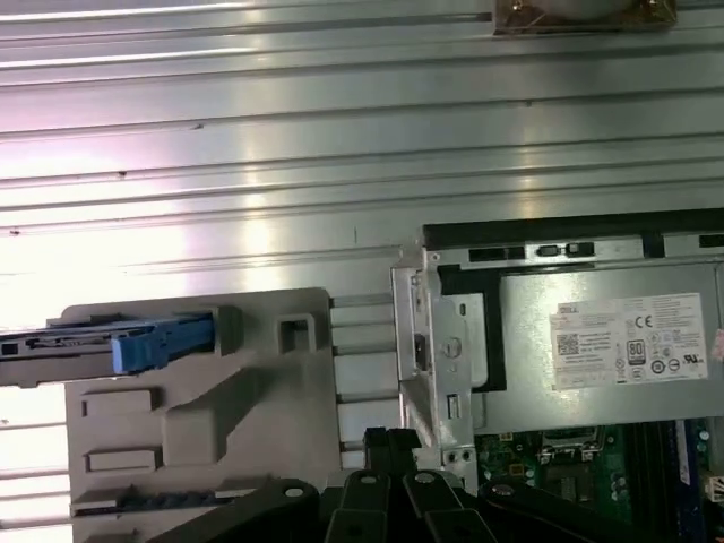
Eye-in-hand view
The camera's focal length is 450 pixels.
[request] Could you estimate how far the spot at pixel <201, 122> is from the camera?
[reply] 38.2cm
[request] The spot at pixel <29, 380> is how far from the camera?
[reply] 21.5cm
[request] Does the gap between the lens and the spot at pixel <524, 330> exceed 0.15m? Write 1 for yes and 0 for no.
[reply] 1
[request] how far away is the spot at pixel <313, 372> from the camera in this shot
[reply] 36.7cm
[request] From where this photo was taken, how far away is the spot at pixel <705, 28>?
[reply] 39.4cm
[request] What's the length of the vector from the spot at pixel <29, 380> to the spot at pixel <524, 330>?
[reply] 24.1cm
